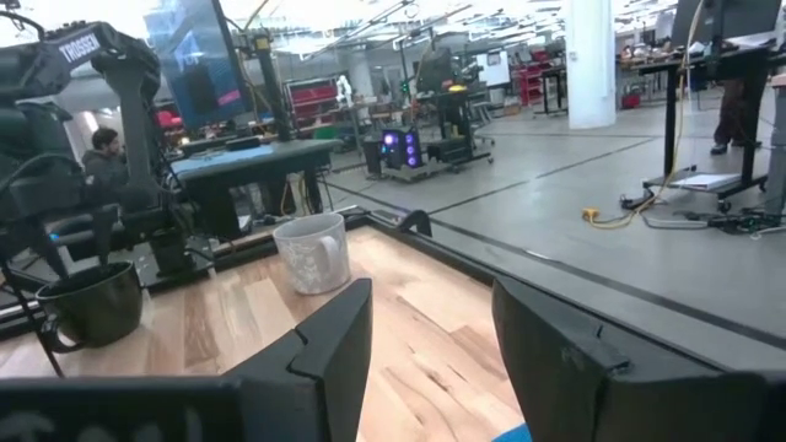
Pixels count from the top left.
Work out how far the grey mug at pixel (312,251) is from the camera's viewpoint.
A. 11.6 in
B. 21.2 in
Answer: B
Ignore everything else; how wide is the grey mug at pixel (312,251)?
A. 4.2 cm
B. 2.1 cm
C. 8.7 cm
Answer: C
